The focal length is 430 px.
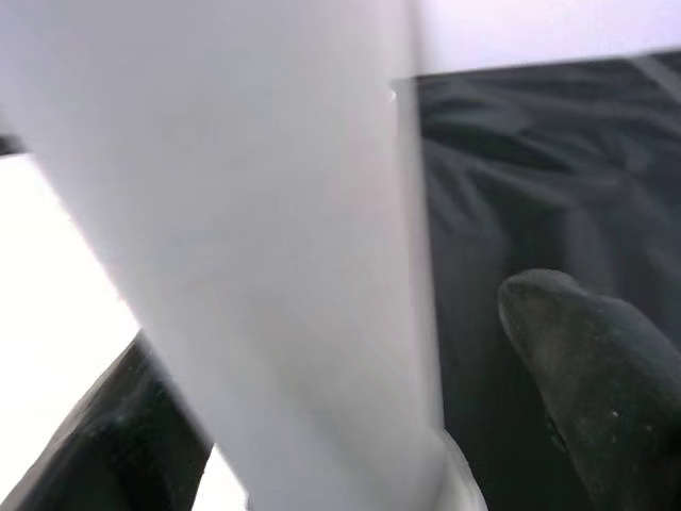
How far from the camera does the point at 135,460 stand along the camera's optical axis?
6.1 centimetres

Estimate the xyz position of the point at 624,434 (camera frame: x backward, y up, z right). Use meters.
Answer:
(-0.060, -0.026, 0.039)

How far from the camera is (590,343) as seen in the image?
0.07 m

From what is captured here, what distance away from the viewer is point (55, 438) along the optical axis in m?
0.07

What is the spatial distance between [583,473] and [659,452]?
0.01m

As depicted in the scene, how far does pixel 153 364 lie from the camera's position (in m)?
0.07

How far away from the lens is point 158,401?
0.216 ft

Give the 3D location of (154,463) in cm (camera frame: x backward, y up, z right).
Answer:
(-6.6, -3.3, -2.9)

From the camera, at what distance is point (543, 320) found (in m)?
0.08

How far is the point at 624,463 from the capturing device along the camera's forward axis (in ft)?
0.20

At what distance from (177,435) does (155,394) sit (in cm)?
1.0

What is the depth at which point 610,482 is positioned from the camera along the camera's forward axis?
0.06 metres

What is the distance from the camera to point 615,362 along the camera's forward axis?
63 mm

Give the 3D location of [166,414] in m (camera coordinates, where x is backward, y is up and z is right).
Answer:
(-0.068, -0.026, -0.028)
